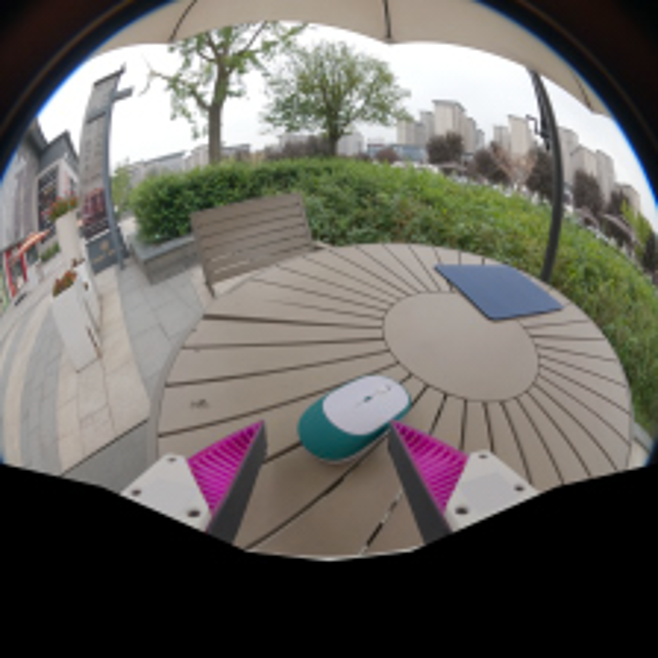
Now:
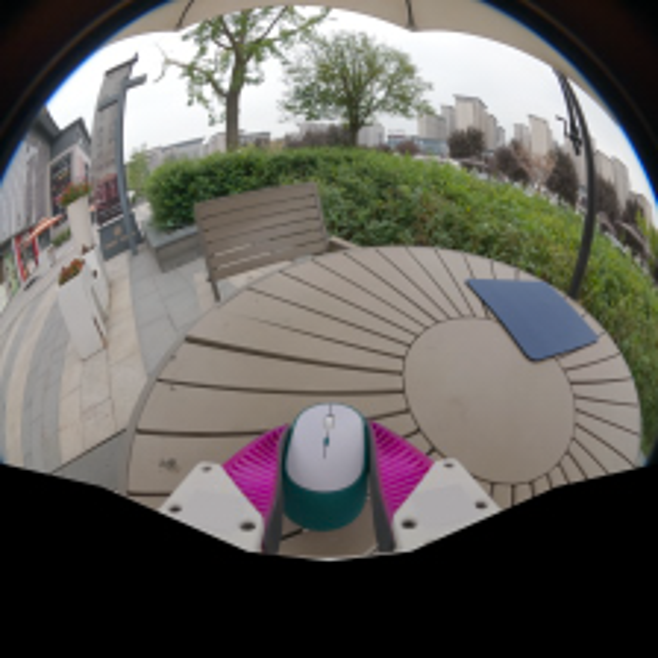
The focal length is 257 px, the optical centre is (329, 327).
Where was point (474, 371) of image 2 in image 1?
[440, 326]
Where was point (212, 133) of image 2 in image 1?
[194, 147]
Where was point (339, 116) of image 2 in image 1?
[318, 127]
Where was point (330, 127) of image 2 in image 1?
[309, 138]
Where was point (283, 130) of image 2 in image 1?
[263, 142]
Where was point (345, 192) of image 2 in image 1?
[325, 201]
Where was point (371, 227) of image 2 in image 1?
[352, 234]
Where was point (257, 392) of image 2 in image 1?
[268, 346]
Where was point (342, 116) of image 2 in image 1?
[321, 126]
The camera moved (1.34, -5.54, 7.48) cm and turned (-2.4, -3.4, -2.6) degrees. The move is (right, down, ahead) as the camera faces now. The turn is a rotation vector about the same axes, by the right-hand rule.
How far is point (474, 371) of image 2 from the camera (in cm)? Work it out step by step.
In image 1: (440, 326)
Lens distortion: too large to triangulate
Estimated depth ≈ 24.2 cm
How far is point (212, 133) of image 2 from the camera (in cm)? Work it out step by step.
In image 1: (194, 147)
Lens distortion: too large to triangulate
Estimated depth ≈ 355.4 cm
